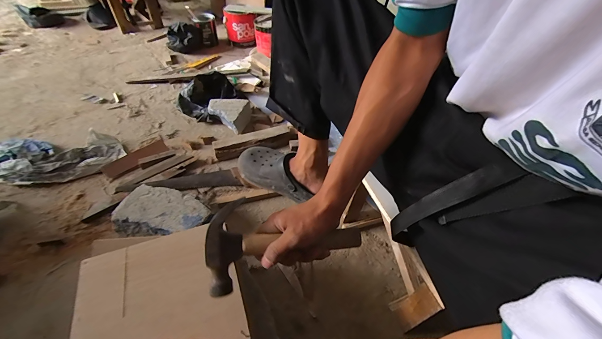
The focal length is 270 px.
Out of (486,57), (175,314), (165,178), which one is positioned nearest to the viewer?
(486,57)

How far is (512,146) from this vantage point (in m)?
0.236

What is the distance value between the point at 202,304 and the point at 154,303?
7.1 centimetres

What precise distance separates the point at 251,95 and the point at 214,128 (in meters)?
0.203

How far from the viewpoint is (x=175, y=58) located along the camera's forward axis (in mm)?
1201

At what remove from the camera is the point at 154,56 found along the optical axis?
1.184m

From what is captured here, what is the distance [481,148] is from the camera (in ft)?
0.961

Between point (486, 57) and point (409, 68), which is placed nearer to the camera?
point (486, 57)

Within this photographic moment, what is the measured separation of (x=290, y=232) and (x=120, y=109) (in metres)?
0.915

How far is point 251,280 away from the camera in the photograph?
0.560 m

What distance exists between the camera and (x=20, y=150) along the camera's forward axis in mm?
728

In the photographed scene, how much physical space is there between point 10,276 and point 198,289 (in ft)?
1.542

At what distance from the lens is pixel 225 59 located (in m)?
1.237

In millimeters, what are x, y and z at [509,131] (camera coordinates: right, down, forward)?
(182, -33, 233)

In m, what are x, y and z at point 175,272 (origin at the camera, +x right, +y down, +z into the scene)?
(-0.197, 0.162, 0.420)

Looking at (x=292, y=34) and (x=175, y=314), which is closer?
(x=175, y=314)

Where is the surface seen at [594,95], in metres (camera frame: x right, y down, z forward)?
(0.180, -0.046, 0.163)

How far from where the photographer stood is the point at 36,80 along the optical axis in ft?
3.352

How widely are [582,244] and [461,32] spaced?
223mm

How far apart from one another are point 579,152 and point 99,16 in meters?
1.966

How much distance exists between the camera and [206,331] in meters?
0.364

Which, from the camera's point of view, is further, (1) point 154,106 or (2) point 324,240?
(1) point 154,106

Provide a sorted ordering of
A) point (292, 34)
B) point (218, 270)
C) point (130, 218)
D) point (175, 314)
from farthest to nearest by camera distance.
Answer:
point (130, 218), point (292, 34), point (175, 314), point (218, 270)
